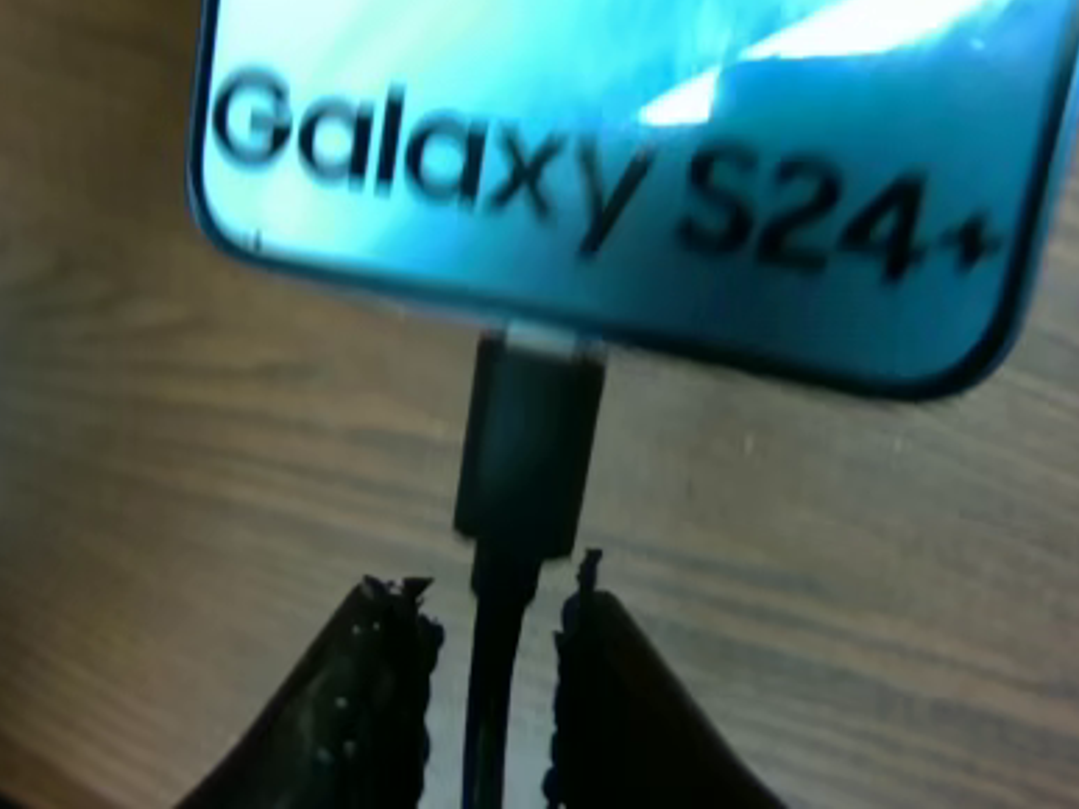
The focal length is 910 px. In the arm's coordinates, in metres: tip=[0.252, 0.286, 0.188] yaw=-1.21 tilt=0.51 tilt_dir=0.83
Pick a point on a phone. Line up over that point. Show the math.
Phone: pixel (645, 57)
Spot straight below the gripper: (660, 426)
Error right in the picture ≈ 0.016 m
Error up in the picture ≈ 0.055 m
Picture right, in the arm's axes = (cos(yaw), sin(yaw)) = (cos(-1.21), sin(-1.21)) = (0.353, -0.936)
Picture up, in the arm's axes = (-sin(yaw), cos(yaw)) = (0.936, 0.353)
Move = error right × picture right + error up × picture up = 0.016 × (0.353, -0.936) + 0.055 × (0.936, 0.353) = (0.057, 0.004) m
Target = tip + move = (0.252, 0.286) + (0.057, 0.004) = (0.309, 0.290) m
Distance to move = √(0.057² + 0.004²) = 0.057 m
Already lined up (within 0.02 m)? 0.057 ≥ 0.02, so no
